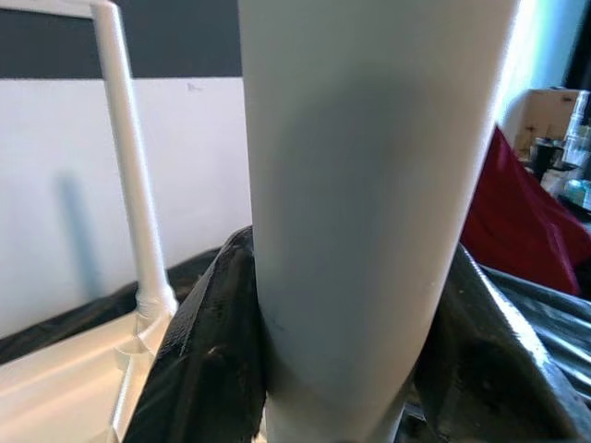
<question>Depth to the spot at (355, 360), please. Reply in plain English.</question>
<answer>Around 6.0 cm.</answer>
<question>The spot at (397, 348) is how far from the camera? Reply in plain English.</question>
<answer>Close to 6.1 cm.</answer>
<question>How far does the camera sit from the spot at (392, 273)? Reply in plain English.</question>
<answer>The camera is 5.4 cm from the spot at (392, 273).</answer>
